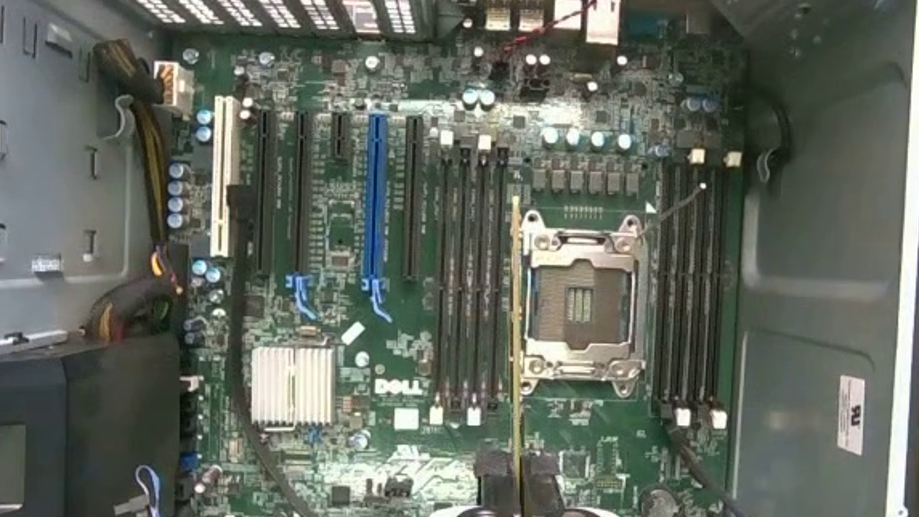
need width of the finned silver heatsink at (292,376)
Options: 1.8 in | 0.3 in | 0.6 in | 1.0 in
1.8 in
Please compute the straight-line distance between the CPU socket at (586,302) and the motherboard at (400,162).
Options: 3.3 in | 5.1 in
5.1 in
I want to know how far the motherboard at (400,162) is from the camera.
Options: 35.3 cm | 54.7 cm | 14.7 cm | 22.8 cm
35.3 cm
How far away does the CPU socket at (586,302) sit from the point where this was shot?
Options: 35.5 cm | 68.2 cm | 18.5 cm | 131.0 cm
35.5 cm
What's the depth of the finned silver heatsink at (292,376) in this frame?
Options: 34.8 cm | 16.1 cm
34.8 cm
